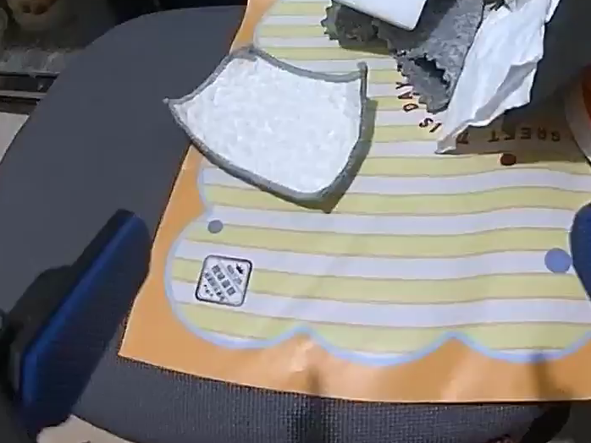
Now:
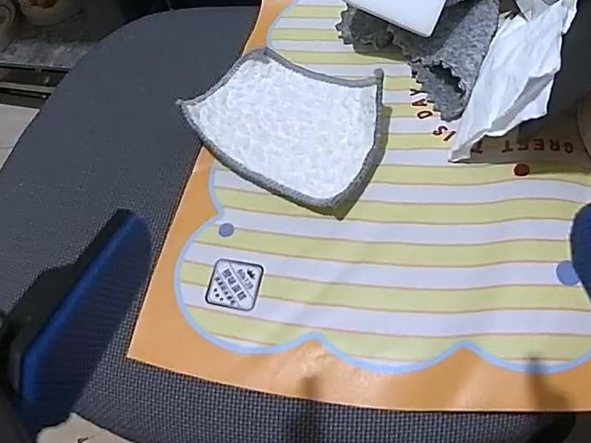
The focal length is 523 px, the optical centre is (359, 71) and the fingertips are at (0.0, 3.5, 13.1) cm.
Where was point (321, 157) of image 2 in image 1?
[309, 152]
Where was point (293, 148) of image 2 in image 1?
[280, 143]
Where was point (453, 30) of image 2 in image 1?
[437, 23]
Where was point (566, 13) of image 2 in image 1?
[549, 1]
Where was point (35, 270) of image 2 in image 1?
[34, 271]
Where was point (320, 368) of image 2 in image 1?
[311, 361]
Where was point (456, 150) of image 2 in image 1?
[442, 141]
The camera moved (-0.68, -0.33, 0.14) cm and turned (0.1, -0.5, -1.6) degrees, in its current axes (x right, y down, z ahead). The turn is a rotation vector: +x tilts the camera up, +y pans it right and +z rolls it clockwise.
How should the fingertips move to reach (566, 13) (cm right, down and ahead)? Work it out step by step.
In image 1: (549, 1)
Lens distortion: too large to triangulate
Estimated depth ~ 31.6 cm
Right of the camera ~ 13.3 cm
Down from the camera ~ -3.8 cm
Offset = (right, down, depth) - fingertips = (13.3, -3.8, 31.6) - (0.0, 3.5, 13.1) = (13.3, -7.3, 18.5) cm
If I closed now, would that point be between the fingertips? no
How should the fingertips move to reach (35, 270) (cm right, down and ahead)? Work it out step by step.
In image 1: (34, 271)
Lens distortion: too large to triangulate
Estimated depth ~ 27.3 cm
Right of the camera ~ -20.9 cm
Down from the camera ~ 12.9 cm
Offset = (right, down, depth) - fingertips = (-20.9, 12.9, 27.3) - (0.0, 3.5, 13.1) = (-20.9, 9.4, 14.2) cm
If I closed now, would that point be between the fingertips? no
